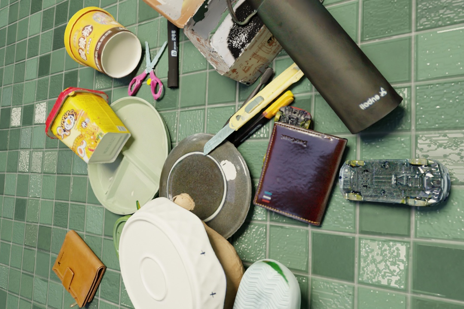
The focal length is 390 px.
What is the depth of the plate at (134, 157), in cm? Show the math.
Edge pixels: (151, 104), (109, 211)
True size parallel to the image plane ~ 22.5 cm
Apparent size = sqrt((151 - 109)**2 + (211 - 104)**2) = 115 px
Depth = focal length * true size / apparent size = 390 * 22.5 / 115 = 76.3 cm
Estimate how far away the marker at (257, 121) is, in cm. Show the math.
Edge pixels: (231, 142), (292, 93)
True size parallel to the image plane ~ 11.8 cm
Apparent size = sqrt((292 - 231)**2 + (142 - 93)**2) = 78 px
Depth = focal length * true size / apparent size = 390 * 11.8 / 78 = 59.0 cm
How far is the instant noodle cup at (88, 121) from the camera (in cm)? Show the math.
Edge pixels: (56, 100), (122, 147)
True size parallel to the image plane ~ 15.5 cm
Apparent size = sqrt((122 - 56)**2 + (147 - 100)**2) = 81 px
Depth = focal length * true size / apparent size = 390 * 15.5 / 81 = 74.6 cm
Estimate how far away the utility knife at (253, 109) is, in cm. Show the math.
Edge pixels: (203, 149), (300, 69)
True size parallel to the image plane ~ 18.6 cm
Apparent size = sqrt((300 - 203)**2 + (149 - 69)**2) = 126 px
Depth = focal length * true size / apparent size = 390 * 18.6 / 126 = 57.6 cm
